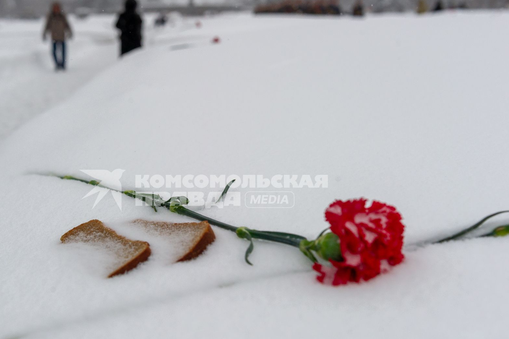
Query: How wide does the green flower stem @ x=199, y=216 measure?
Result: 0.6 cm
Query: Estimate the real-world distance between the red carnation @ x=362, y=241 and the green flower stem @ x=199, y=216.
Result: 17.1 cm
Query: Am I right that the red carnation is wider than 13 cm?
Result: No
